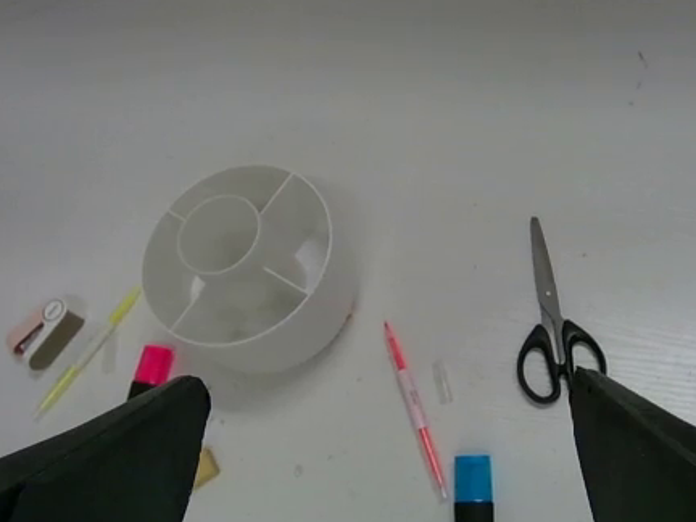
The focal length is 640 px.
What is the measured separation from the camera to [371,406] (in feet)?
1.594

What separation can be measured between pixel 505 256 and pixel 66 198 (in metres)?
0.443

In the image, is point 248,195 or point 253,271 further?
point 248,195

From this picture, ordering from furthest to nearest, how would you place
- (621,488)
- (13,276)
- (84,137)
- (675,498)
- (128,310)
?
1. (84,137)
2. (13,276)
3. (128,310)
4. (621,488)
5. (675,498)

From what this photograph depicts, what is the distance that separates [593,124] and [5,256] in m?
0.572

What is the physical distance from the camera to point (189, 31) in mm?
732

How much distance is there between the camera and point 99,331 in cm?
58.8

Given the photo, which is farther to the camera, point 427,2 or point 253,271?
point 427,2

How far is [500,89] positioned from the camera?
584mm

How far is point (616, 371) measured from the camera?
17.50 inches

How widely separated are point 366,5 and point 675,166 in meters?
0.355

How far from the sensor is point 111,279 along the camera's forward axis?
2.001 feet

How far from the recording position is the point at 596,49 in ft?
1.887

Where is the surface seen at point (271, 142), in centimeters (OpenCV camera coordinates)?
(-7.2, -11.3, 63.0)

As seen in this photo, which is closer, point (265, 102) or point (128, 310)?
point (128, 310)

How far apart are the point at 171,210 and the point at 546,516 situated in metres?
0.353

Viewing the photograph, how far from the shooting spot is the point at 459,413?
18.25 inches

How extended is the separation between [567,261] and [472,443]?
0.162 meters

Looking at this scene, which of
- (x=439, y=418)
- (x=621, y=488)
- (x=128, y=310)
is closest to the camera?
(x=621, y=488)

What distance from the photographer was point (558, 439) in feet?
1.428

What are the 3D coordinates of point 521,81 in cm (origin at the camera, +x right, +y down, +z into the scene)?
(15.9, -16.4, 58.2)

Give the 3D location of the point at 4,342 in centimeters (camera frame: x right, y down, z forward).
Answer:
(-31.6, 7.6, 61.2)

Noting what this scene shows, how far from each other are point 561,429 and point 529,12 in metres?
0.402
